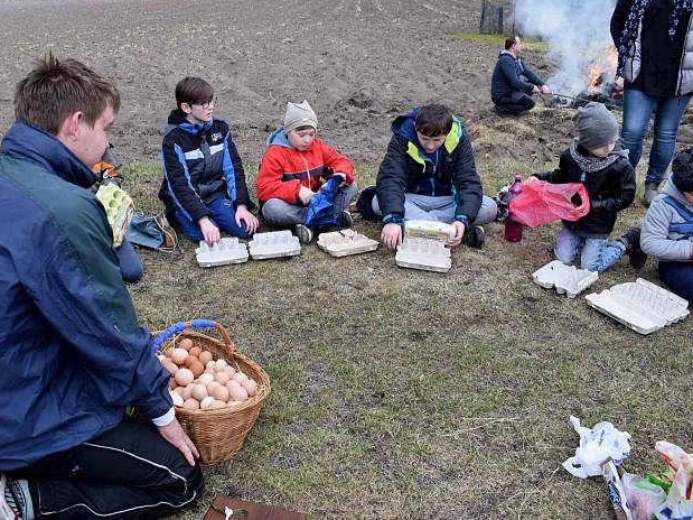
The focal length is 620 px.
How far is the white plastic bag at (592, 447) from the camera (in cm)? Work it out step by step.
Opposite edges: (568, 458), (627, 458)
Actual size ≈ 26.1 cm
Apparent size = 627 - 568 = 59 px
Depth = focal length · actual size / apparent size = 620 · 26.1 / 59 = 274.3 cm
